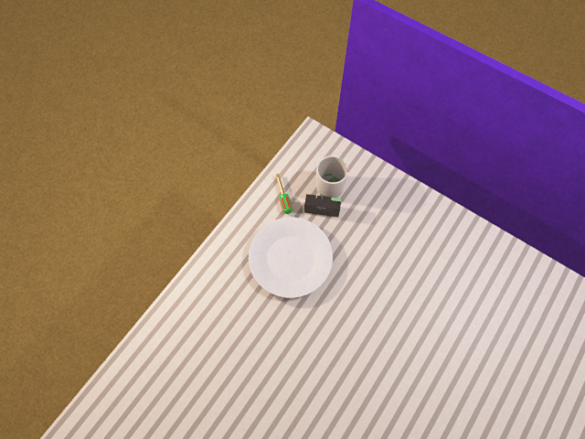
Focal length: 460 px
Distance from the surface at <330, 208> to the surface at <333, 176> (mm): 103
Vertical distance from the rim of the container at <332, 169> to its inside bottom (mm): 80
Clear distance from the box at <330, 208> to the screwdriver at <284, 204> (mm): 25
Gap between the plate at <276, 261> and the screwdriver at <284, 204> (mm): 15
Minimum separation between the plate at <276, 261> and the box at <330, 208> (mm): 24
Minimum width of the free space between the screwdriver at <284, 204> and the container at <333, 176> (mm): 66
